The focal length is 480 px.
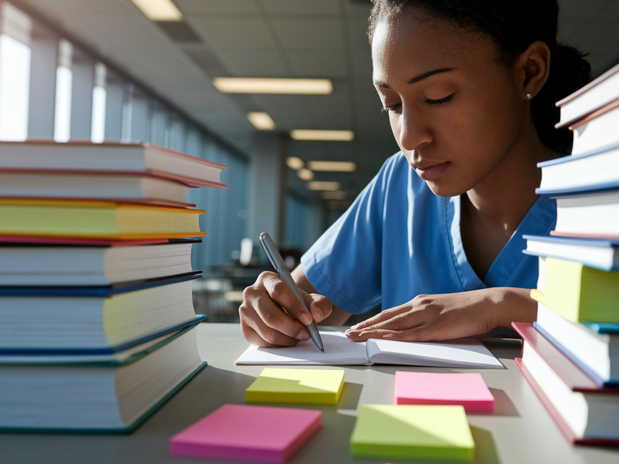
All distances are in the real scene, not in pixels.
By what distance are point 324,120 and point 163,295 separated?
23.4 feet

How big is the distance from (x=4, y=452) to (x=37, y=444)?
0.02 metres

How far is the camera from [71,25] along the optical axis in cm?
430

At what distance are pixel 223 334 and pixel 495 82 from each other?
0.68m

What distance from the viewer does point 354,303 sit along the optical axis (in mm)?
1272

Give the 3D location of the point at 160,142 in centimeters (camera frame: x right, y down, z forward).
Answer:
(-207, -124, 676)

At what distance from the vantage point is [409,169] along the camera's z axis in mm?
1289

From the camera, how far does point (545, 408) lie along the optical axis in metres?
0.46

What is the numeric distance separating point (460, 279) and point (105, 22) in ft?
13.8

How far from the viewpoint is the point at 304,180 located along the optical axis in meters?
14.8

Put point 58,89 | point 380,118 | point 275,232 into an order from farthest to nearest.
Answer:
point 275,232 → point 380,118 → point 58,89

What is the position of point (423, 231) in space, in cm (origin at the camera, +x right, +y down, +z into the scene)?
(29, 0, 121)

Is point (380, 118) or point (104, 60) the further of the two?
point (380, 118)

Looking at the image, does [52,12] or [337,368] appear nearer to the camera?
[337,368]

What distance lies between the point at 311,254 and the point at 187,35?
12.3ft

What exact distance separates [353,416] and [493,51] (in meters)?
0.75

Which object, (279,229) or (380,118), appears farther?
(279,229)

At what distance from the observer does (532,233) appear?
1009 mm

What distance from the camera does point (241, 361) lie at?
2.11ft

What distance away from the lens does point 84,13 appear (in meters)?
4.04

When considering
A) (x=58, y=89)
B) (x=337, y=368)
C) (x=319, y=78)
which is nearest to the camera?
(x=337, y=368)

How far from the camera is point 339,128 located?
7885 mm

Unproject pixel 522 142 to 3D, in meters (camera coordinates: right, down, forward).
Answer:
(0.49, -0.20, 1.09)
